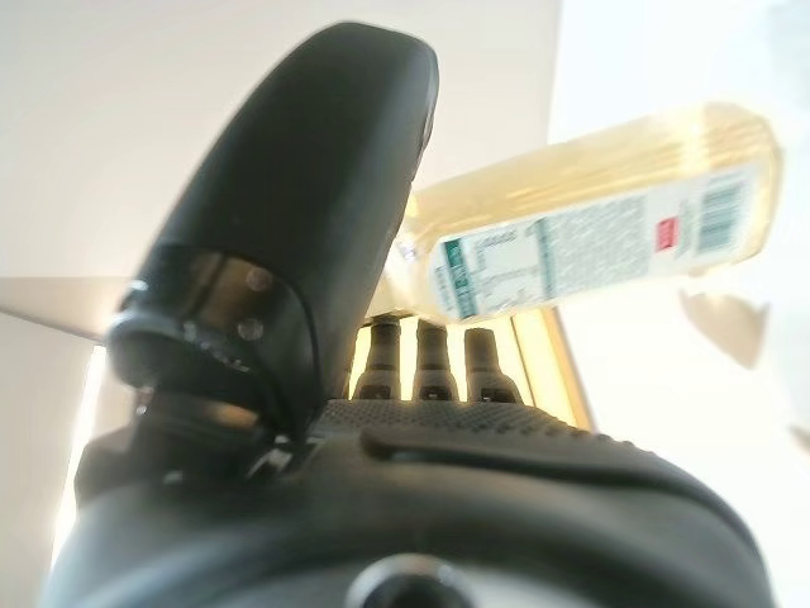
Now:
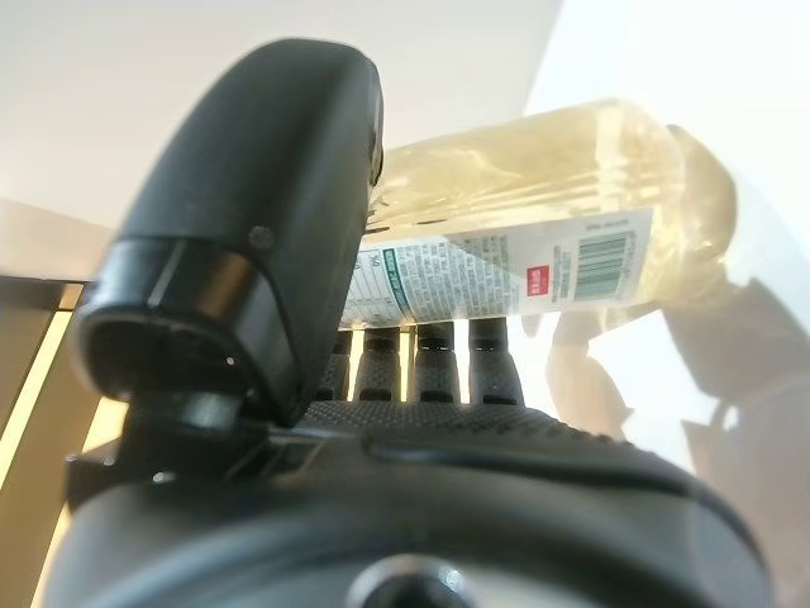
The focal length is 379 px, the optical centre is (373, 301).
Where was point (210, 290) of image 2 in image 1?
moved
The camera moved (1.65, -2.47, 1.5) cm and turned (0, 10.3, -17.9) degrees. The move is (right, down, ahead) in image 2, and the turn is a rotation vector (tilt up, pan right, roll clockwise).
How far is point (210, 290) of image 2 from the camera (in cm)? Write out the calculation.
In image 1: it moved, so can't triangulate
Depth by eye ≈ 5.0 cm
